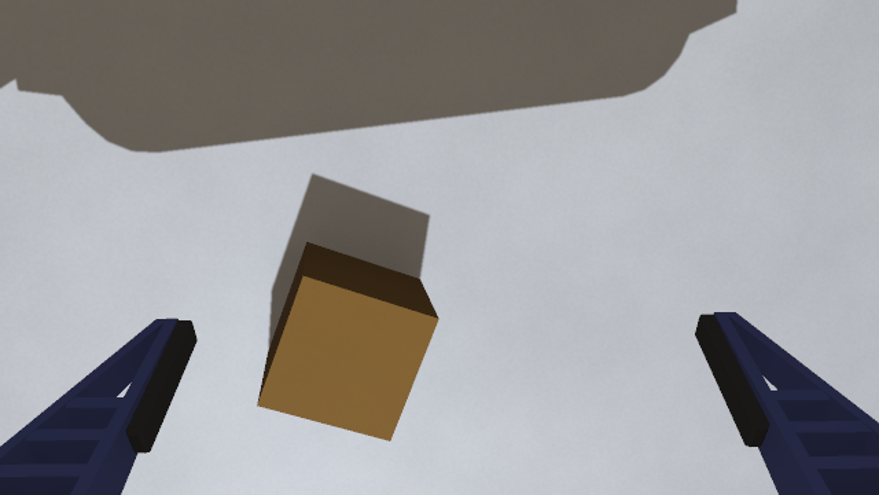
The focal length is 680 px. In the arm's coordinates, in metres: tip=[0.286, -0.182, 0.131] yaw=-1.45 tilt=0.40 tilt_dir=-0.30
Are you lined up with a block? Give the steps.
Block: pixel (348, 344)
Going straight down, the gripper lands at: (400, 234)
Offset right in the image ≈ -0.014 m
Offset up in the image ≈ -0.015 m
Image right, in the arm's axes = (cos(yaw), sin(yaw)) = (cos(-1.45), sin(-1.45)) = (0.121, -0.993)
Image up, in the arm's axes = (-sin(yaw), cos(yaw)) = (0.993, 0.121)
Move = offset right × image right + offset up × image up = -0.014 × (0.121, -0.993) + (-0.015) × (0.993, 0.121) = (-0.017, 0.012) m
Target = tip + move = (0.286, -0.182) + (-0.017, 0.012) = (0.269, -0.170) m
Length of the move = √((-0.017)² + 0.012²) = 0.021 m
Lined up (within 0.02 m)? 0.021 ≥ 0.02, so no
